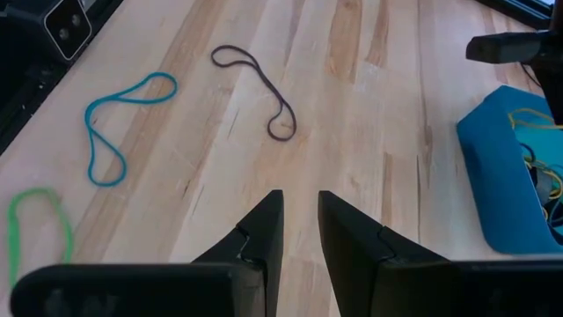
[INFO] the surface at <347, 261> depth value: 7.8 centimeters.
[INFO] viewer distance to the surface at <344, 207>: 8.9 centimeters.
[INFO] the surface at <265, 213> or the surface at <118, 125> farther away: The surface at <118, 125>.
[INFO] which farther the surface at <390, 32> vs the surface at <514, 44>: The surface at <390, 32>.
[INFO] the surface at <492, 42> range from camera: 24.8 centimeters.
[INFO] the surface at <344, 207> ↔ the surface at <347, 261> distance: 1.8 centimeters.
